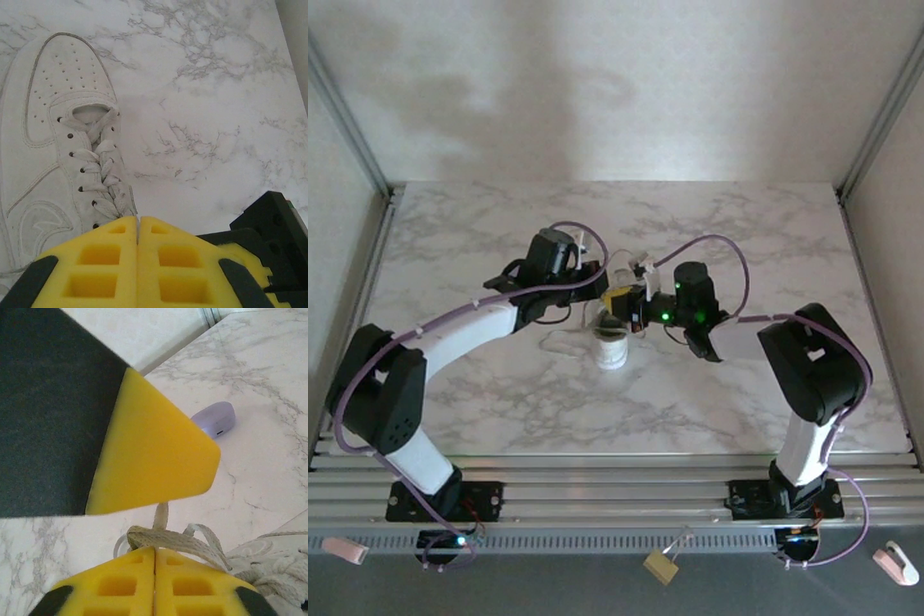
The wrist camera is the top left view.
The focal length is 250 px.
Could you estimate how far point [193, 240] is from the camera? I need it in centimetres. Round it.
7 cm
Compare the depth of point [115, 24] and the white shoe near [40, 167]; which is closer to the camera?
the white shoe near [40, 167]
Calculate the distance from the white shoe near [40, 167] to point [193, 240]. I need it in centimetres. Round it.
12 cm
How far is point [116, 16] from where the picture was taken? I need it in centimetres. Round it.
29 cm
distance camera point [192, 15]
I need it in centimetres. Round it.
39 cm
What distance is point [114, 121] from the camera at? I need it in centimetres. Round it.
18 cm
